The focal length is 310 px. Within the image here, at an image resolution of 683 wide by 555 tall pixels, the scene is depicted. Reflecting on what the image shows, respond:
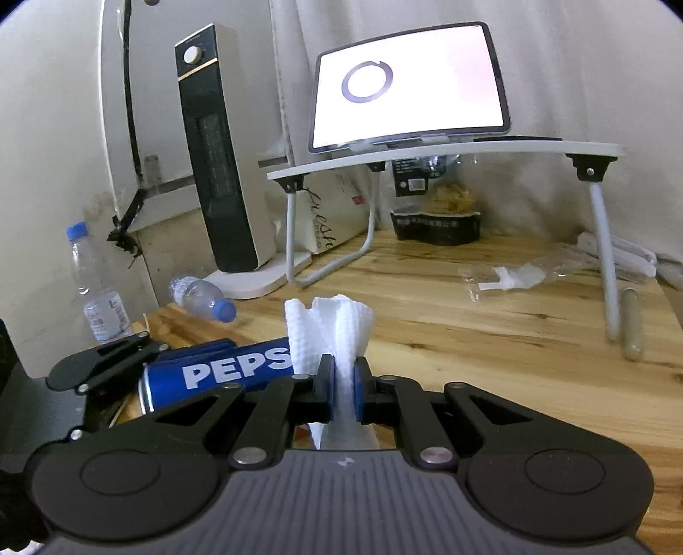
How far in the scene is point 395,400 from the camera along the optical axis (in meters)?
0.085

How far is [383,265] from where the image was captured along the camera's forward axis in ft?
1.966

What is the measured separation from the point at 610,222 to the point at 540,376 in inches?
17.00

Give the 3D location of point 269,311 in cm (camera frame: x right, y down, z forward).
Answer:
(-11.8, 3.4, 49.5)

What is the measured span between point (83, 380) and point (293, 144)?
2.807 ft

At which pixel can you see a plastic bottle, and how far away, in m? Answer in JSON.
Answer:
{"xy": [199, 296], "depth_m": 0.472}

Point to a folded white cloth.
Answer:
(328, 337)

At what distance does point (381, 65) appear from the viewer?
32.6 cm

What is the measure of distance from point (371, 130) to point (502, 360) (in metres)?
0.288

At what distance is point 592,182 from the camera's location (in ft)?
0.674

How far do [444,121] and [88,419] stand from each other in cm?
39.0

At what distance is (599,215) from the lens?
21.1 cm

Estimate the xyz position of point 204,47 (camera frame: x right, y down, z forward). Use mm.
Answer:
(-264, -460, 427)

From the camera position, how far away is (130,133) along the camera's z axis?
0.524 meters

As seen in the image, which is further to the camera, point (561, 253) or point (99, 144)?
point (99, 144)

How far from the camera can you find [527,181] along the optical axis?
55.2 cm

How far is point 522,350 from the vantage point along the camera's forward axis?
0.290 m

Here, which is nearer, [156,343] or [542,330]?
[156,343]

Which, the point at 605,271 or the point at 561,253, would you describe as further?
the point at 561,253
